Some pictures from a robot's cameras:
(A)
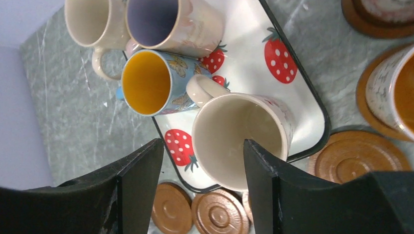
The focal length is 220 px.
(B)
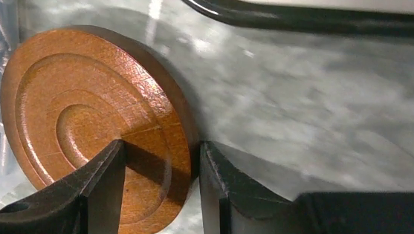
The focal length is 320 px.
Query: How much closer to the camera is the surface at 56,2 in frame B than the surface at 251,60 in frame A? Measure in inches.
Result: 6.9 inches
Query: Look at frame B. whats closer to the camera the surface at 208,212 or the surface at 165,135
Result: the surface at 208,212
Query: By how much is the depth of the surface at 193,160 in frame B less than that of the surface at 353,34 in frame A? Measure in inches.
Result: 4.6 inches
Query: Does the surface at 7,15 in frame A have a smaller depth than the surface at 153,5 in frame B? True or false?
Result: false
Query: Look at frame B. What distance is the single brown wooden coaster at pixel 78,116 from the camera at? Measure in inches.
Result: 5.8 inches
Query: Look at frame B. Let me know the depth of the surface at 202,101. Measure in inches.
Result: 5.7 inches
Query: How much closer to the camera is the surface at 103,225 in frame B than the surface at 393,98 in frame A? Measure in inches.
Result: 2.1 inches
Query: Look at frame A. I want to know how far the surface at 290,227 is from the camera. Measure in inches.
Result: 2.6 inches
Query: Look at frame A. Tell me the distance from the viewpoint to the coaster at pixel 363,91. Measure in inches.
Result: 9.9 inches
